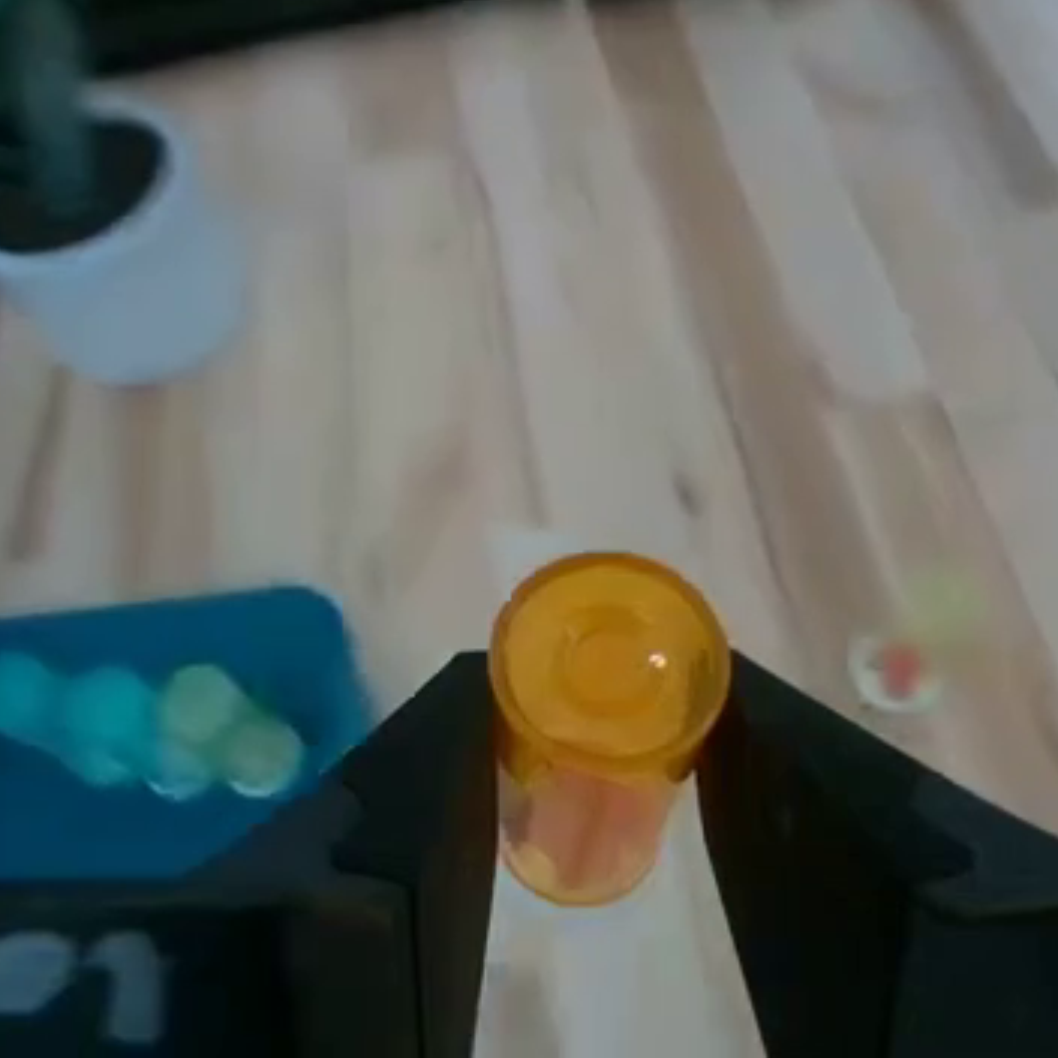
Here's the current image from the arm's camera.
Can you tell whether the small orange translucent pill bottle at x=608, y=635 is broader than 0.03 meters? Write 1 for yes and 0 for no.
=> 0
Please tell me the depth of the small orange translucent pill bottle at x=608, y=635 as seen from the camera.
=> From the lens, the small orange translucent pill bottle at x=608, y=635 is about 9.3 centimeters away.
